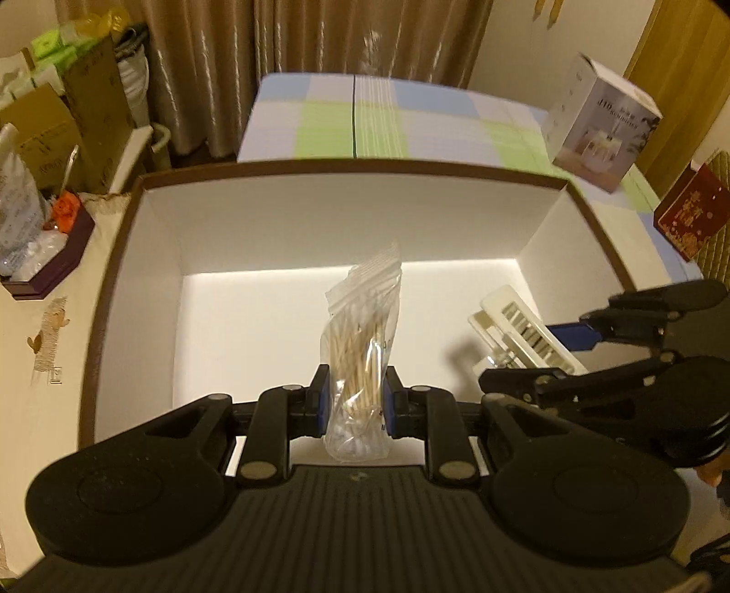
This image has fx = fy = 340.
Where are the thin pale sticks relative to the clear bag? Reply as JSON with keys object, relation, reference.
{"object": "thin pale sticks", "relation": "in", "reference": "clear bag"}
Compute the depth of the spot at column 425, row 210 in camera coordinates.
25.9 centimeters
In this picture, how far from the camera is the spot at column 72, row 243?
55.2 centimeters
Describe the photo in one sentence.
A black gripper holds a clear zip bag of thin pale sticks over an open white box with a brown rim, while another black gripper at the right holds a white slotted object.
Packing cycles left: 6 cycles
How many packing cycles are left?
6 cycles
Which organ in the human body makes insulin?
The pancreas
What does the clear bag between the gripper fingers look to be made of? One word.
Plastic
